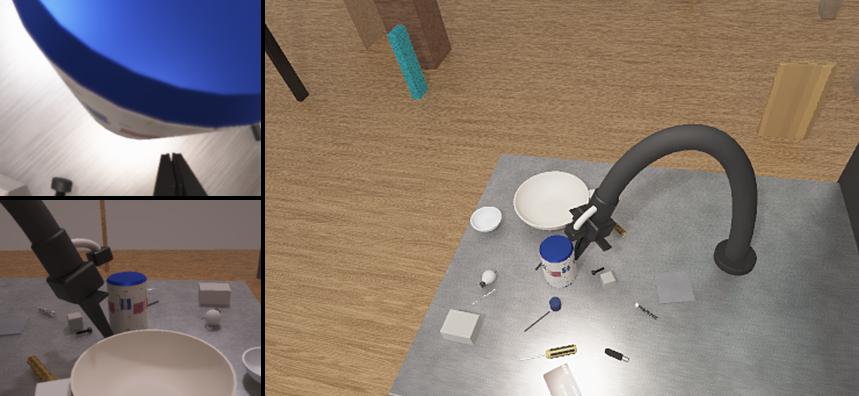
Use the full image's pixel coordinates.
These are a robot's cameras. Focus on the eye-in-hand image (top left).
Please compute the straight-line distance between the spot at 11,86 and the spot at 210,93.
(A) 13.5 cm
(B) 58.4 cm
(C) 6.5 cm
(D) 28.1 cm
A
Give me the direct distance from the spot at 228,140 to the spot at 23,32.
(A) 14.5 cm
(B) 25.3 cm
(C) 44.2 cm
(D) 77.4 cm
A
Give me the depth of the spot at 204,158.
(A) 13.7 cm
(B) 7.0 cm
A
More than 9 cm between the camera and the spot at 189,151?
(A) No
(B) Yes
B
